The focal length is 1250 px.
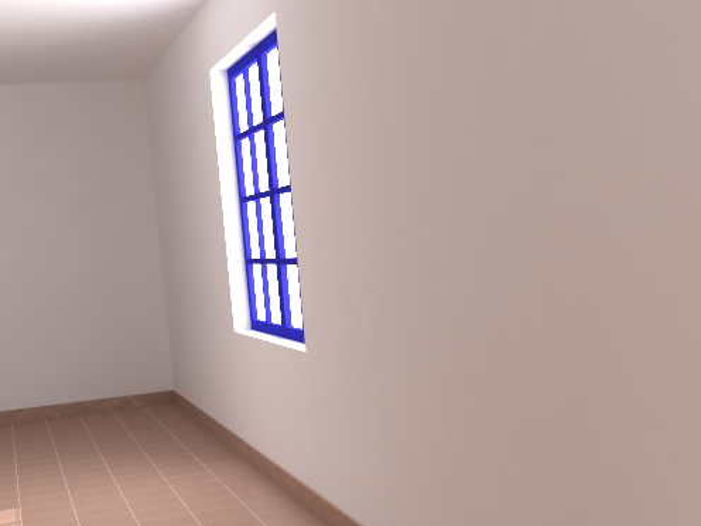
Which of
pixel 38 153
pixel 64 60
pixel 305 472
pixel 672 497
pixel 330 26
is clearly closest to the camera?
pixel 672 497

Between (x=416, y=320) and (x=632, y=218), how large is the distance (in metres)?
1.47

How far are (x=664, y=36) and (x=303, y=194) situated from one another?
2978 mm

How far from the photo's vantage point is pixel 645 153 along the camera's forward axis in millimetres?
2375

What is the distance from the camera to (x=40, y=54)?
8.32 meters

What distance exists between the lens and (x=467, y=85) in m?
3.26

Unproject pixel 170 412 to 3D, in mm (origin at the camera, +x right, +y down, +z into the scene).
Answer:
(-1310, 1096, 9361)

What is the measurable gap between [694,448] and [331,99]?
102 inches

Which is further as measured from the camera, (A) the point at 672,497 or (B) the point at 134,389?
(B) the point at 134,389

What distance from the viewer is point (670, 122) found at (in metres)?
2.27

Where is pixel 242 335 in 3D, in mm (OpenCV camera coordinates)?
(-571, 390, 6789)

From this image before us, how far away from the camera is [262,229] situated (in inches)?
260

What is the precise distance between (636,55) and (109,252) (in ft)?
25.6

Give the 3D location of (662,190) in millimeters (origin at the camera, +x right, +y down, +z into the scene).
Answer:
(587, -138, 2323)

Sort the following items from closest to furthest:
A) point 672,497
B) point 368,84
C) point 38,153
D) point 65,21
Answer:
point 672,497
point 368,84
point 65,21
point 38,153

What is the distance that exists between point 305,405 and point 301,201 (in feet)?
2.98

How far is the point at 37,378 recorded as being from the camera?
31.7 feet

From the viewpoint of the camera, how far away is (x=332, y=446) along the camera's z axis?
16.6ft

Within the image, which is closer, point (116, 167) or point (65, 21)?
point (65, 21)

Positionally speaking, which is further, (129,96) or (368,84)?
(129,96)

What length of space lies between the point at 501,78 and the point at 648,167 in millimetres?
746

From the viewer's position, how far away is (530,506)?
3.09 meters

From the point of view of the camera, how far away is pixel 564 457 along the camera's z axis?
2866 mm
